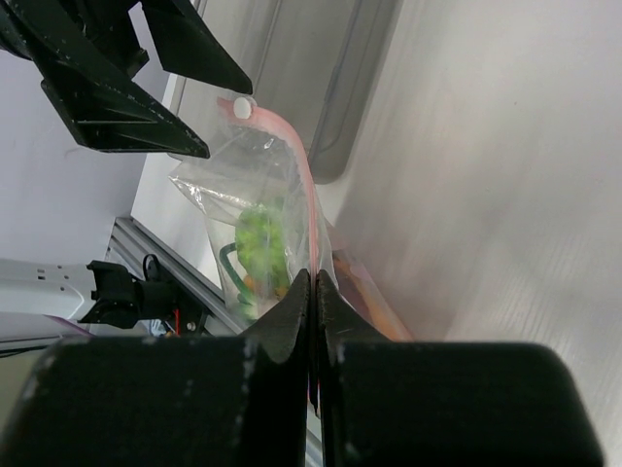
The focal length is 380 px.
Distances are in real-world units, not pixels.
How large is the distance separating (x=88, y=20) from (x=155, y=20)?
5.3 centimetres

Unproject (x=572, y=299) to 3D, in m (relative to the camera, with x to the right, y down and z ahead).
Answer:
(0.200, 0.049, 0.292)

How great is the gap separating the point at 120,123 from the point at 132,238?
0.581 m

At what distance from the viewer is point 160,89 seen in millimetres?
780

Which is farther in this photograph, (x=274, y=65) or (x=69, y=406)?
(x=274, y=65)

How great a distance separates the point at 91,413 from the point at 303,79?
0.527m

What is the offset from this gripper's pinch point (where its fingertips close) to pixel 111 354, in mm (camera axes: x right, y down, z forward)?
(-17, -6, -116)

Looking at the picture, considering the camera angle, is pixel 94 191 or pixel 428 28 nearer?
pixel 428 28

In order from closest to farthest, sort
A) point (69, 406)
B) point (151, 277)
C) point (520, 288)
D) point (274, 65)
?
point (69, 406), point (520, 288), point (274, 65), point (151, 277)

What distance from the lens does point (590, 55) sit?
12.00 inches

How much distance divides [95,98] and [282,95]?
327mm

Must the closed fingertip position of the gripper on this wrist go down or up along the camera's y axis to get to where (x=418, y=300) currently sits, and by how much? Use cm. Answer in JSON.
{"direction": "down", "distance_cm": 4.6}

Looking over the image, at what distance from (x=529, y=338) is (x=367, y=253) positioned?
17.2 centimetres

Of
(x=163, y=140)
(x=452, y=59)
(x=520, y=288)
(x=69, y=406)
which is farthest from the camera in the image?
(x=452, y=59)

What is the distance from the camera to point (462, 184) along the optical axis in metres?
0.359

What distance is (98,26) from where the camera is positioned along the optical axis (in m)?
0.239

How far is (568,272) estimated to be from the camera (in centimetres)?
29.6

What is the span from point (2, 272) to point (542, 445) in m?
0.574

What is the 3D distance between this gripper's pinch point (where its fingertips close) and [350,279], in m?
0.265

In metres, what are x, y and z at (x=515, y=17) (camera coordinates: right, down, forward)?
(0.185, -0.202, 0.346)

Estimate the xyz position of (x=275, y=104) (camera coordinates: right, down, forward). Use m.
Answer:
(-0.057, -0.185, 0.536)

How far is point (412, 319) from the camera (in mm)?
373

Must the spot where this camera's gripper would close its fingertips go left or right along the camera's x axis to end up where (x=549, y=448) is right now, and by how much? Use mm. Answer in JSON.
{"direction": "right", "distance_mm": 19}

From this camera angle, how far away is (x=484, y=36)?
14.26 inches

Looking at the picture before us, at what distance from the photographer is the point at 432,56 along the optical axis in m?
0.395

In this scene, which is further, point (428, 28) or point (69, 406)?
point (428, 28)

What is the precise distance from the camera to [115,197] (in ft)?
2.711
